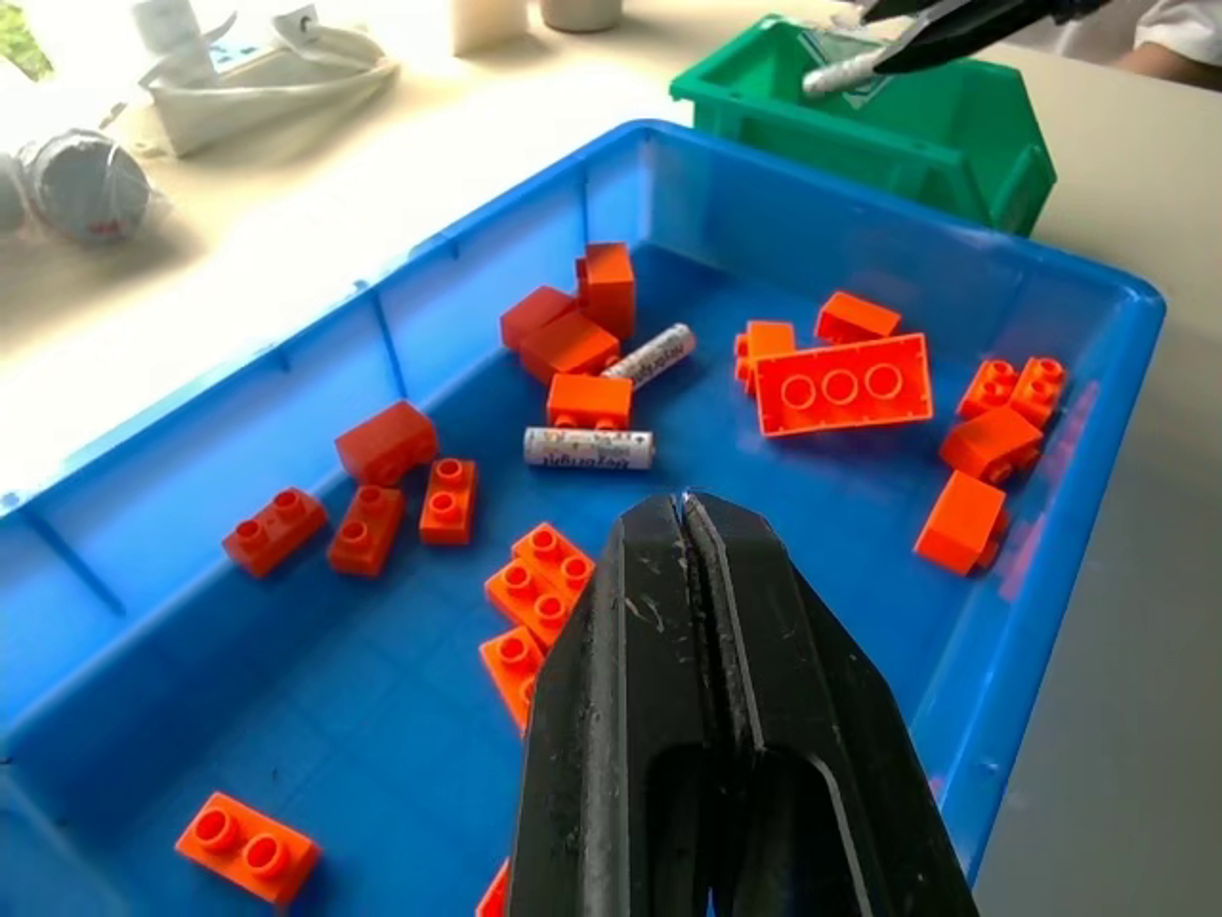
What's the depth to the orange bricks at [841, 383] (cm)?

27.1 cm

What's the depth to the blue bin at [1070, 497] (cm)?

19.7 cm

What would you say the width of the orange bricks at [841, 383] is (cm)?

3.1 cm

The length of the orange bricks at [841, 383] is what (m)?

0.060 m

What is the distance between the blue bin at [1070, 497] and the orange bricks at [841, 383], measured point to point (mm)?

92 mm

